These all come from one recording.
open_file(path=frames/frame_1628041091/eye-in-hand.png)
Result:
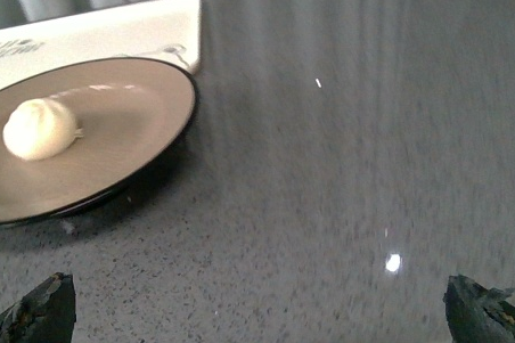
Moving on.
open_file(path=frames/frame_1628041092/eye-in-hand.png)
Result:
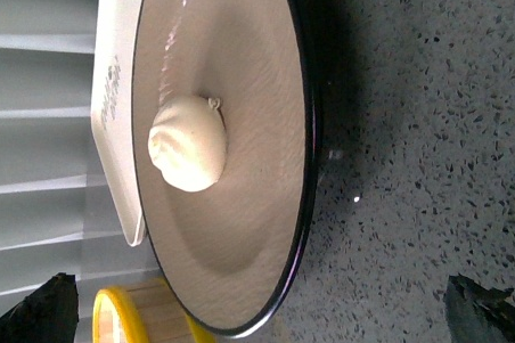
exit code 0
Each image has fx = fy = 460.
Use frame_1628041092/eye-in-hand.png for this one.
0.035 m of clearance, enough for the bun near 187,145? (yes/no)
no
